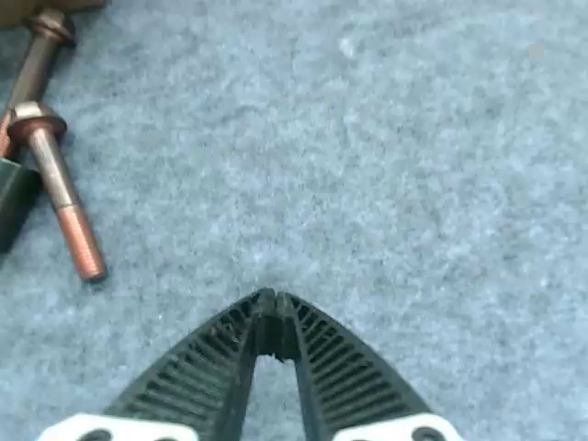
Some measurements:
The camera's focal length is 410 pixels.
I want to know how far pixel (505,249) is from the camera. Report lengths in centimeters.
14.0
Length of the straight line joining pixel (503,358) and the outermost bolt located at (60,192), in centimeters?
16.6
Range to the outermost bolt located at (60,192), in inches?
6.2
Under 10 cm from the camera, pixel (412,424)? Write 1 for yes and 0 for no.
1
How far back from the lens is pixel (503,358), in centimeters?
13.1
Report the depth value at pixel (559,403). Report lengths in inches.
5.0
